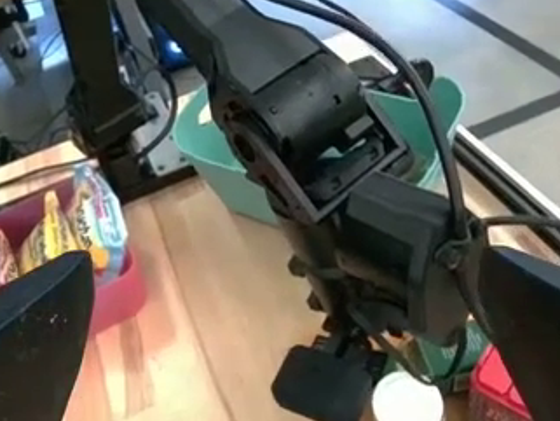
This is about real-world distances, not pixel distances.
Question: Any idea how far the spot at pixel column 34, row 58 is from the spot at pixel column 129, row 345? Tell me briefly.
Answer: About 107.3 inches, straight-line.

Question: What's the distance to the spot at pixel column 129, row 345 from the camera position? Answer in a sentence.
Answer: The camera is 22.7 inches from the spot at pixel column 129, row 345.

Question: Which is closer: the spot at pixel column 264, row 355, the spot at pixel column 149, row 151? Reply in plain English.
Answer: The spot at pixel column 264, row 355, by the look of it.

